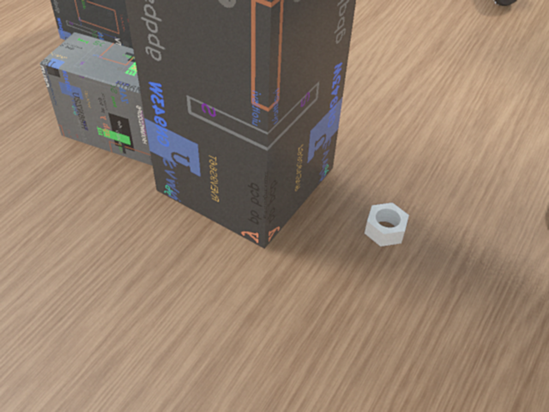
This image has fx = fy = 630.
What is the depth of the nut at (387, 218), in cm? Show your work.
True span ≈ 2.4 cm
Endpoints: (381, 246), (391, 202)
Span in pixels = √((391 − 381)² + (246 − 202)²) = 45 px
Distance from the camera = focal length × true span / span in pixels = 630 × 2.4 / 45 = 33.6 cm
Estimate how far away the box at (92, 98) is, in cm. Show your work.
True span ≈ 6.3 cm
Endpoints: (82, 35), (101, 148)
Span in pixels = √((101 − 82)² + (148 − 35)²) = 115 px
Distance from the camera = focal length × true span / span in pixels = 630 × 6.3 / 115 = 34.5 cm
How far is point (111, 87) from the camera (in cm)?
32.0
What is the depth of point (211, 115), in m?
0.270
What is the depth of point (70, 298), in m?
0.294
